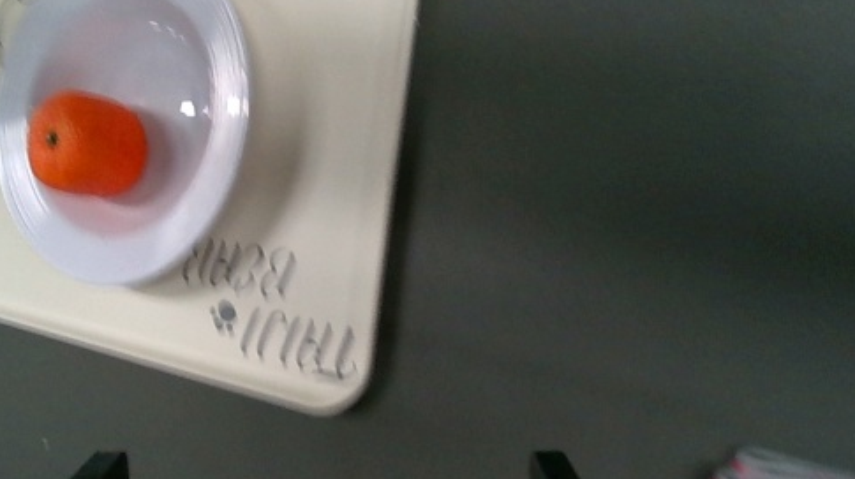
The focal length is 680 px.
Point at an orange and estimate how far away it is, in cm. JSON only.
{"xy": [87, 143], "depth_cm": 41.4}
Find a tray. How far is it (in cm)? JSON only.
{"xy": [268, 316], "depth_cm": 41.2}
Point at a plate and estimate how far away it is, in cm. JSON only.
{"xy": [134, 25], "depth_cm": 46.8}
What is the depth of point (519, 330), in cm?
34.5
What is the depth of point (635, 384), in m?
0.320
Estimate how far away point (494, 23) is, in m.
0.357
